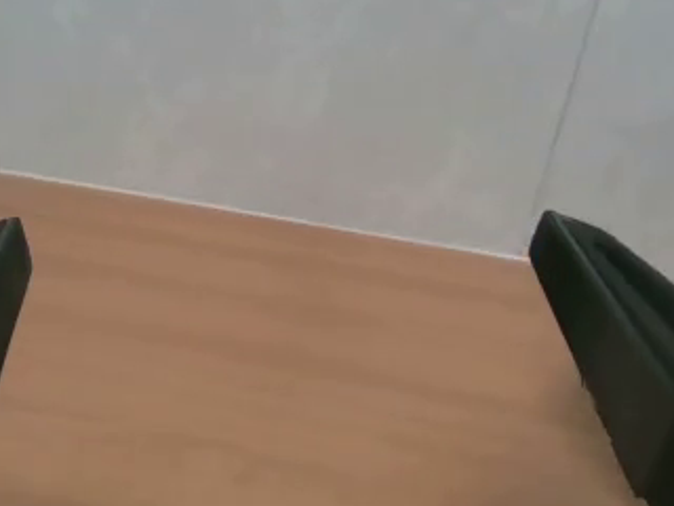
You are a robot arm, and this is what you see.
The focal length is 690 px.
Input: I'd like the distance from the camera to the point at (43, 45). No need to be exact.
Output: I'd estimate 92 cm.
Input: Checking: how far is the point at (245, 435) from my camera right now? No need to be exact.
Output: Maybe 59 cm.
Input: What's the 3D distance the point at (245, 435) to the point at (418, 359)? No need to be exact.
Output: 23 cm or so.
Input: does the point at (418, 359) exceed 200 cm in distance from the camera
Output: no
